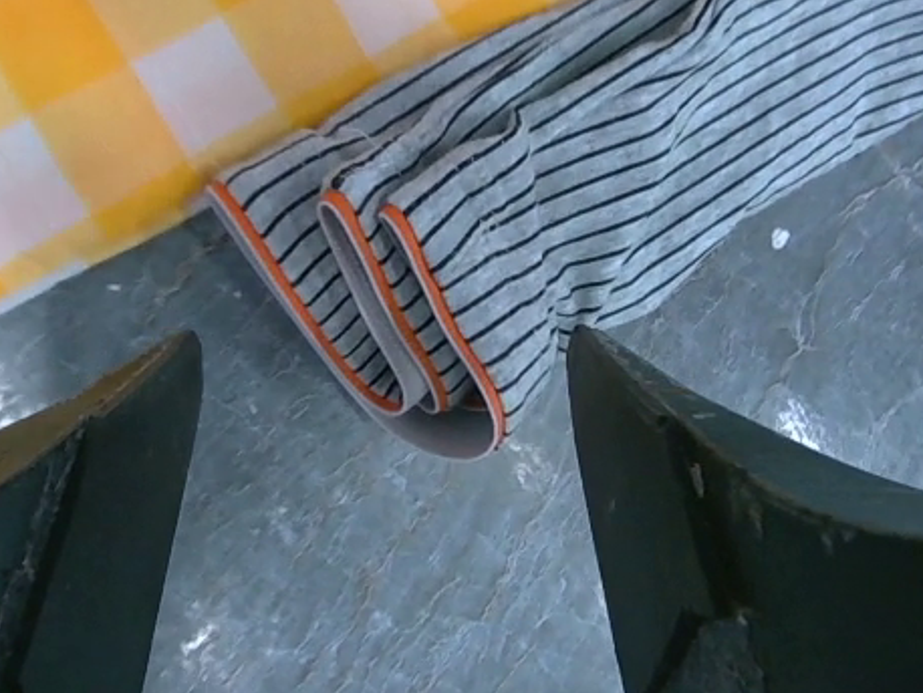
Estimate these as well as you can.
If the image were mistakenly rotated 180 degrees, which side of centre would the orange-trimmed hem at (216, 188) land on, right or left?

right

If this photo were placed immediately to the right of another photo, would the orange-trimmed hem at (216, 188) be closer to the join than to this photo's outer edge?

yes

